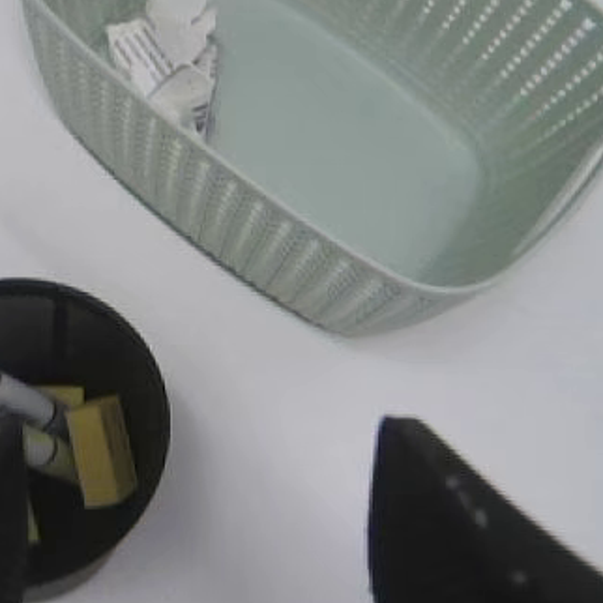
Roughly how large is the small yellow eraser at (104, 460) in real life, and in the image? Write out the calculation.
Actual size: about 3.1 cm
Opposite edges: (91, 402), (114, 504)
Size in pixels = sqrt((114 - 91)^2 + (504 - 402)^2) = 105 px
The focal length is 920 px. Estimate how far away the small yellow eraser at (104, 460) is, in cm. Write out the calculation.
Distance = focal length * actual size / size in pixels = 920 * 3.1 / 105 = 27.2 cm
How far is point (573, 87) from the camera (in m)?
0.357
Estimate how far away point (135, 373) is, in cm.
27.5
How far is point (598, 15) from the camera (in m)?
0.340
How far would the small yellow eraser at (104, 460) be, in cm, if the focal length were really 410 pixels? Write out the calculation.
Distance = focal length * actual size / size in pixels = 410 * 3.1 / 105 = 12.1 cm
